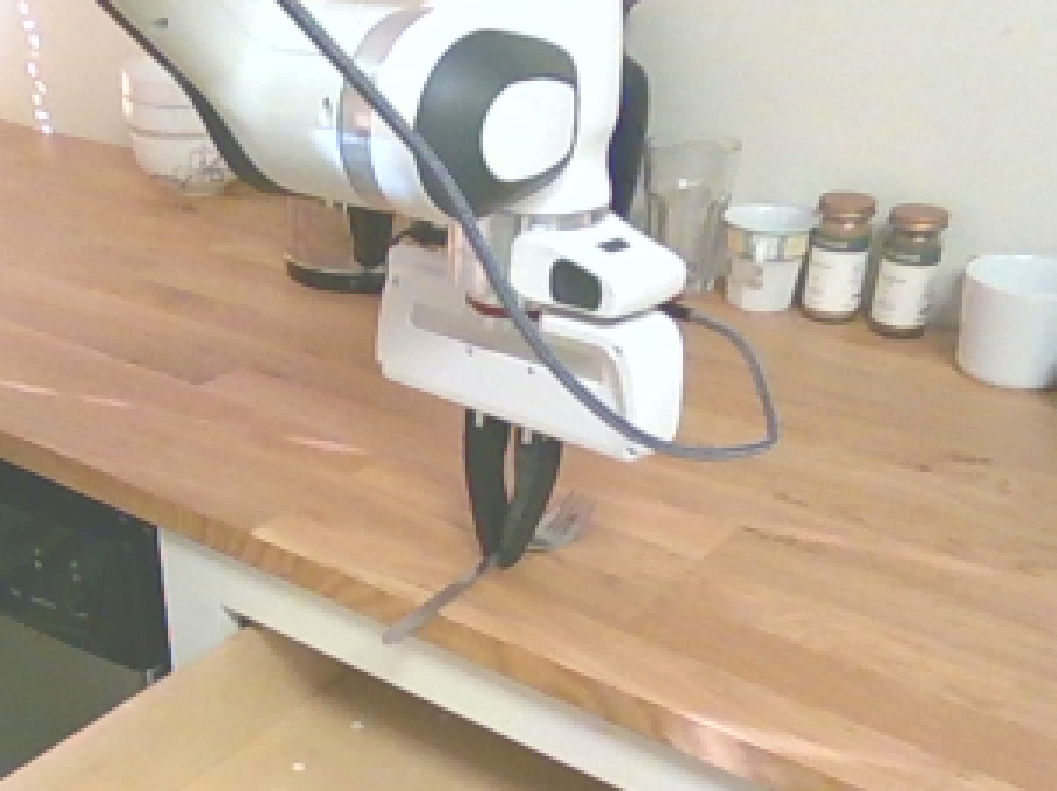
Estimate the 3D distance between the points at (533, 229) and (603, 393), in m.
0.094
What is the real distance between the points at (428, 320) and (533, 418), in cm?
9.2
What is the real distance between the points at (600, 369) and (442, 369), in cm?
11.3
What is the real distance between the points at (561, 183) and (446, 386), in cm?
15.0
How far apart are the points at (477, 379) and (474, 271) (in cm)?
7.7
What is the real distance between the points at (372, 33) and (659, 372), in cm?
22.3
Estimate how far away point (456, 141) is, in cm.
61.2
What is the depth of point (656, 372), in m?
0.709
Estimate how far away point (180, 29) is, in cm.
62.1
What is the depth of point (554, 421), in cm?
75.8
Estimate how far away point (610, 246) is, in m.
0.708
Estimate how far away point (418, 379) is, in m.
0.825
